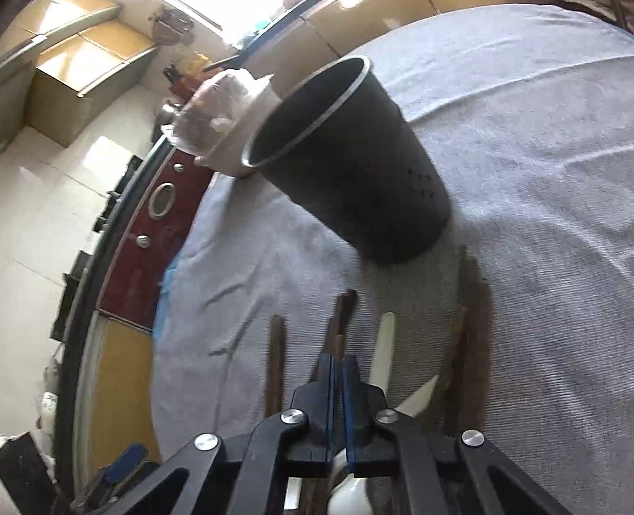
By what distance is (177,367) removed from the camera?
0.322 m

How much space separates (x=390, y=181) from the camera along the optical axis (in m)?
0.121

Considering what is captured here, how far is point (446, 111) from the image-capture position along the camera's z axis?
200 mm

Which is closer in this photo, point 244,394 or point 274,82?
point 244,394

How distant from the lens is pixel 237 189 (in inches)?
17.47

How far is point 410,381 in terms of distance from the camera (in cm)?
12.7

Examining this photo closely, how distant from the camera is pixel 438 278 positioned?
0.143 meters

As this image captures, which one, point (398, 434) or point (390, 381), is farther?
point (390, 381)

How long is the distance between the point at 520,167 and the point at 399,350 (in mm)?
137

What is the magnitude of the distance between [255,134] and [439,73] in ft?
0.754

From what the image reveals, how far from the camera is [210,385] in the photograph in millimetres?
248

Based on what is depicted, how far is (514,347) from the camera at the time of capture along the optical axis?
9.9 cm

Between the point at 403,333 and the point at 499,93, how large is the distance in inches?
8.49

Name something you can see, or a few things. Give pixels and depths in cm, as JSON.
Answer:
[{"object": "thin chopstick", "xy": [343, 318], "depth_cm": 17.0}]

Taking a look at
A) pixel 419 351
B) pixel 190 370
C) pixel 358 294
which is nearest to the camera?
pixel 419 351

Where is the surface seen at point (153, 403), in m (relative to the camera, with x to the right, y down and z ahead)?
(-0.262, 0.219, 0.337)

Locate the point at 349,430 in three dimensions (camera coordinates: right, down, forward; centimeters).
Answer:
(0.9, 5.0, 6.9)

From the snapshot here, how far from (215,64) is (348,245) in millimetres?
1155
